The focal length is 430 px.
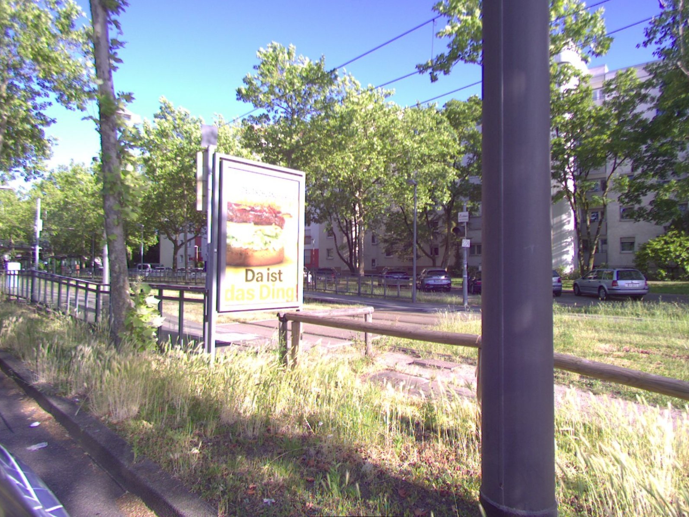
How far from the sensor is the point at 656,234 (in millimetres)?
35627

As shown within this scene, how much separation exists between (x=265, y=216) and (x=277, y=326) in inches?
184

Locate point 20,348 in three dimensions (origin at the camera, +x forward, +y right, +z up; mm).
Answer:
(6990, -5123, -1386)

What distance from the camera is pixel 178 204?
38.4 metres

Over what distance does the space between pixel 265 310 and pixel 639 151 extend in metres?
29.5

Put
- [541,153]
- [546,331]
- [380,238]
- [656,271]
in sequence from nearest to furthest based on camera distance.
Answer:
[541,153] < [546,331] < [656,271] < [380,238]

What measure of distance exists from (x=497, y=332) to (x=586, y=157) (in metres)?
25.3

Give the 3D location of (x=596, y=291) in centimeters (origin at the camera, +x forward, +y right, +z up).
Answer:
(2016, 1206, -153)

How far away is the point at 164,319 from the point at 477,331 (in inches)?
228

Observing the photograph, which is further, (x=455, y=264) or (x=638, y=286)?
(x=455, y=264)

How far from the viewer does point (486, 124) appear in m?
2.06

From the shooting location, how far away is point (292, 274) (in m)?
6.20

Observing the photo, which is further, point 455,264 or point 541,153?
point 455,264

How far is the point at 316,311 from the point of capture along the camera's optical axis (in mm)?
5211

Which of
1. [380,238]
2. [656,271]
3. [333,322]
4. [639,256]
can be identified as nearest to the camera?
[333,322]

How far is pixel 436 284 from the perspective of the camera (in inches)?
1011

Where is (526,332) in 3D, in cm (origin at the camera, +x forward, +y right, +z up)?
(799, 342, -136)

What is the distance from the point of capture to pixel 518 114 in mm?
1946

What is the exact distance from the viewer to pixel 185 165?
29.2m

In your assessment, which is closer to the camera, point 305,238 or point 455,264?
point 305,238

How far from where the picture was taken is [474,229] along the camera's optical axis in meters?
45.8

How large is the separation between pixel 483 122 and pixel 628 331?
29.4ft

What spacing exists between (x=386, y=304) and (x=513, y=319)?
5786mm
